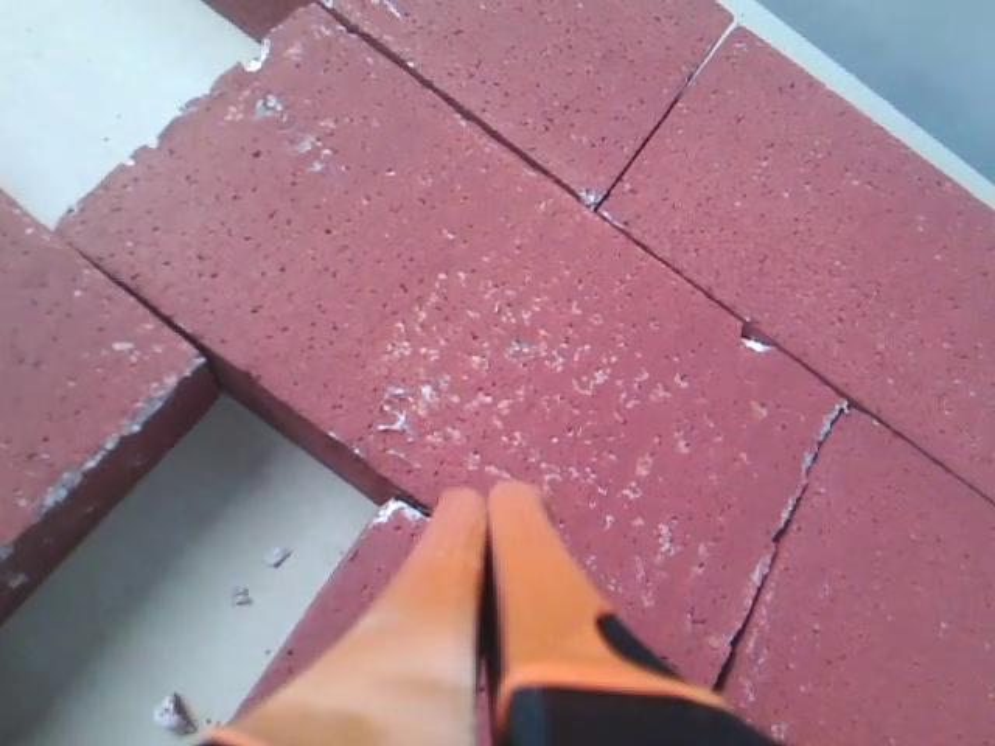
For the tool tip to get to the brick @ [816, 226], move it 12.4 centimeters right, 1.0 centimeters up and 18.5 centimeters forward.
